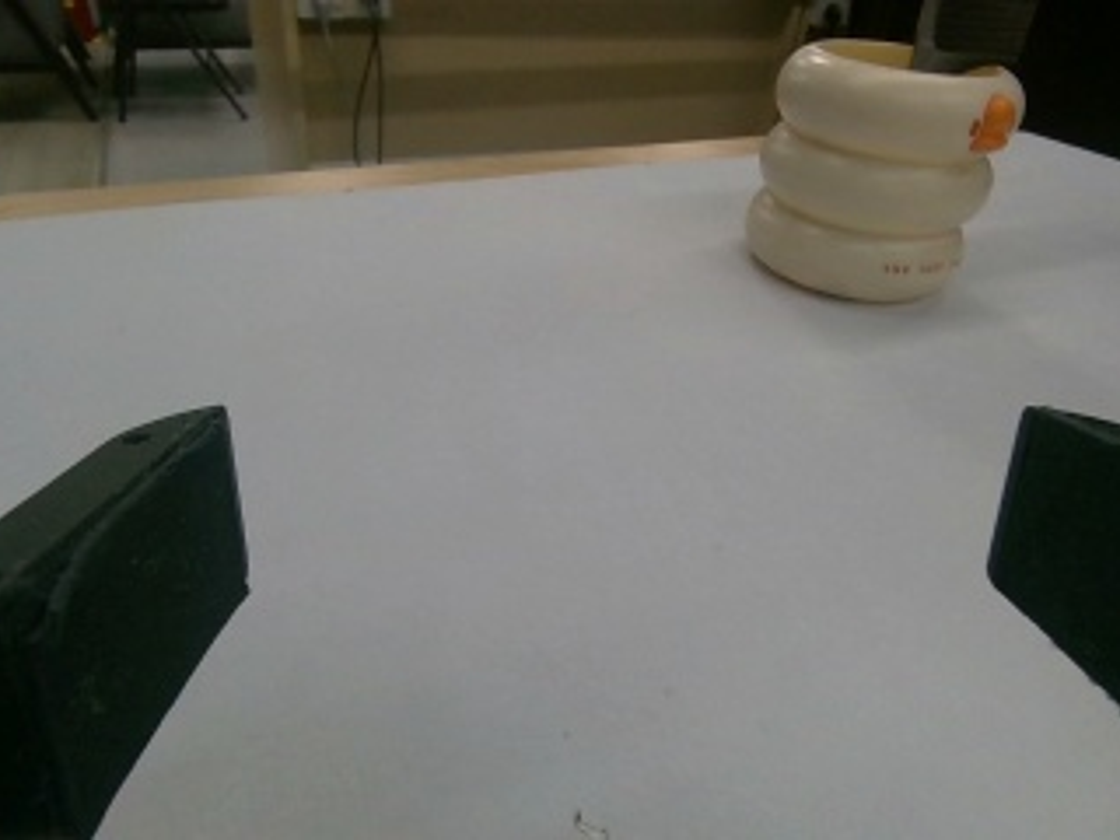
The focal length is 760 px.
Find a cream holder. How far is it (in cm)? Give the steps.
Pixel: (876, 176)
Edge pixels: (766, 145), (984, 197)
Size in pixels = sqrt((984 - 766)**2 + (197 - 145)**2) = 224 px
True size ~ 9.5 cm
Depth = focal length * true size / size in pixels = 760 * 9.5 / 224 = 32.2 cm
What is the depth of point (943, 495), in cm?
24.2
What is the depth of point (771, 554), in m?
0.215
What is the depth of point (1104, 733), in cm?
17.5
